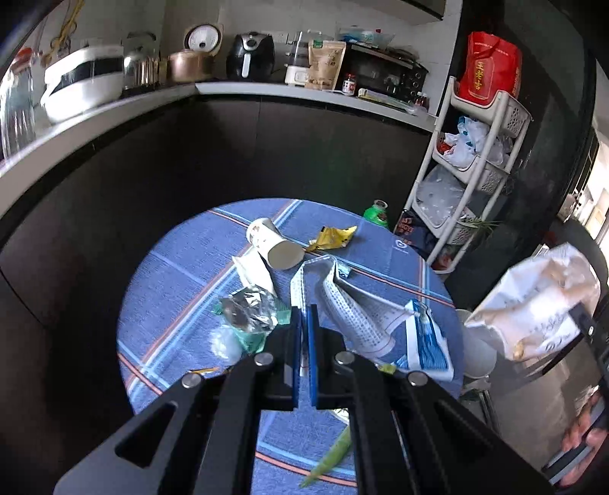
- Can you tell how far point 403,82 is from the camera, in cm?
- Approximately 102.2 cm.
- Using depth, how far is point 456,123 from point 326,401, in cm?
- Approximately 117.2 cm.
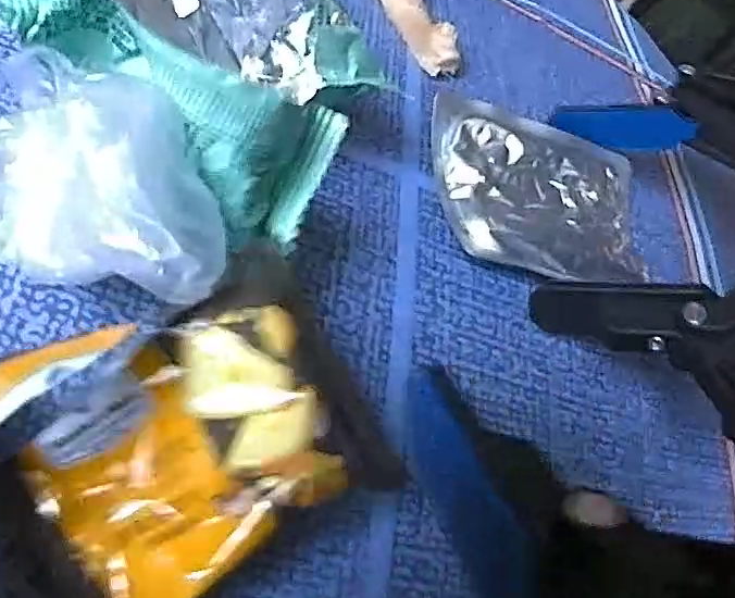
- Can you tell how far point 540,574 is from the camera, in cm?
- Approximately 7.6 cm.
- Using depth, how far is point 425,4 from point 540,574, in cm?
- Approximately 24.0 cm.
